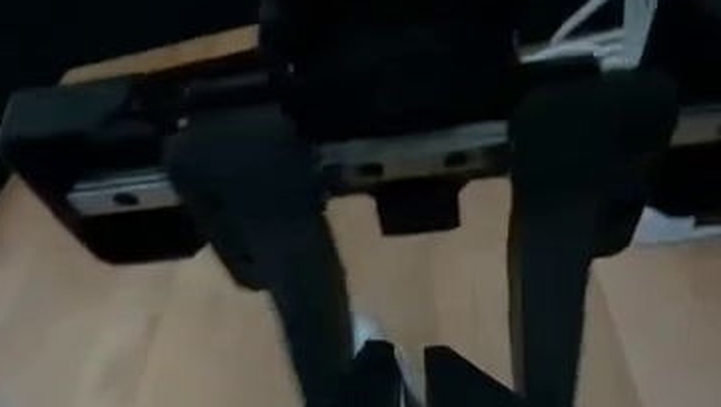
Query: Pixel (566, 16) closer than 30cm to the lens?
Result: Nope
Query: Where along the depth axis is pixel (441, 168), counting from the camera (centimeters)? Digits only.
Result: 17.0
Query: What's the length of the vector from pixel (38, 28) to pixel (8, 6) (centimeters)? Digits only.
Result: 5.8
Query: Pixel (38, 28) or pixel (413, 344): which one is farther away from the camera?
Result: pixel (38, 28)
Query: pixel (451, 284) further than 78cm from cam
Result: Nope
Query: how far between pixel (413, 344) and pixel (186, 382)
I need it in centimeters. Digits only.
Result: 13.0
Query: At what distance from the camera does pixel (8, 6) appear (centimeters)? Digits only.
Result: 115.7
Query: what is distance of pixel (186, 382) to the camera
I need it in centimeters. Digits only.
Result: 35.4
